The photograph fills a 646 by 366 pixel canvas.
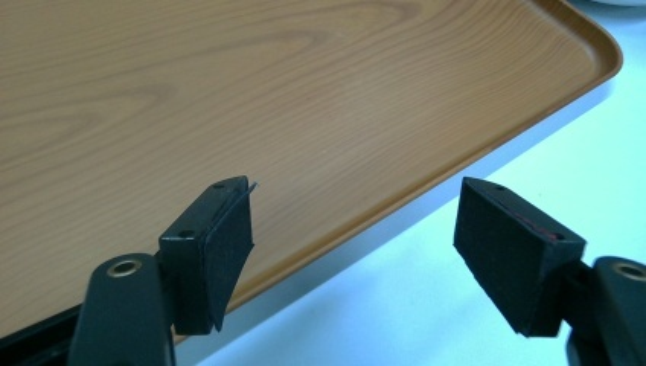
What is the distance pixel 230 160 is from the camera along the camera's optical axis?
16.4cm

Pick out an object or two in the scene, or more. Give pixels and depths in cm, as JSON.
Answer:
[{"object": "wooden tray", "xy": [305, 92], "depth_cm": 18.9}]

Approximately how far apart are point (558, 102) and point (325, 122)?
5.75 inches

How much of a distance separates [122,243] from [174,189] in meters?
0.031

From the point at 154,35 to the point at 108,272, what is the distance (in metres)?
0.182

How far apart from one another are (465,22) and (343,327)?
0.218 m

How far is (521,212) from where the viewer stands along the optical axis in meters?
0.078

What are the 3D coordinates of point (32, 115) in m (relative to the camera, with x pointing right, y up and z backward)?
(-0.147, 0.034, -0.166)

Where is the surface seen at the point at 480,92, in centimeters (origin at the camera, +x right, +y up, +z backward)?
(9.6, 5.6, -20.1)

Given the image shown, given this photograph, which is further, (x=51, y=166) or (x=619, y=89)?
(x=619, y=89)

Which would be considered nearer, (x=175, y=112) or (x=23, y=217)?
(x=23, y=217)

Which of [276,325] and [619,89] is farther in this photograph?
[619,89]

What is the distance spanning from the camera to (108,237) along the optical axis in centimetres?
14.1

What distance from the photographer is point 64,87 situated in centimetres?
17.5

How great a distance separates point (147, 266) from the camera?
0.217 feet

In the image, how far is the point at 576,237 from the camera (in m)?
0.068

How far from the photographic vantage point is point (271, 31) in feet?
0.687

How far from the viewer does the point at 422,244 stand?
0.509 ft
